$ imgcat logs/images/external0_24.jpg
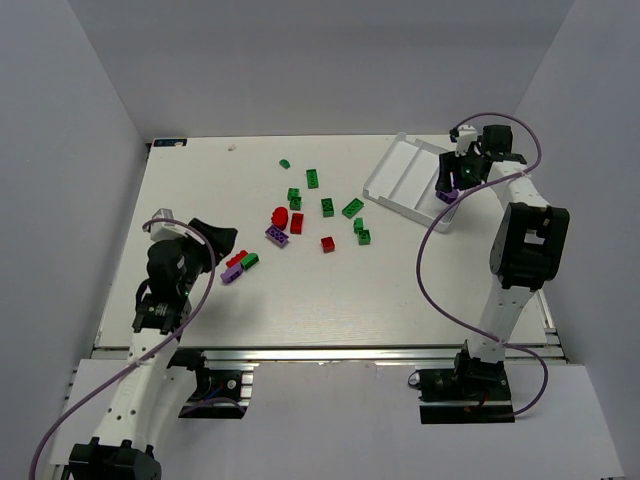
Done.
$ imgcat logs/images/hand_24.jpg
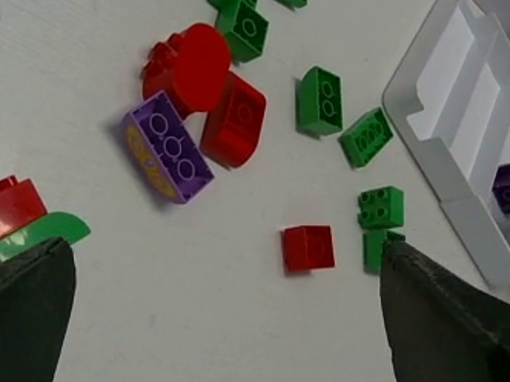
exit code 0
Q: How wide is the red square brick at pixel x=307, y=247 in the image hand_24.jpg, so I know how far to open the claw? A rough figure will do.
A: 4 centimetres.
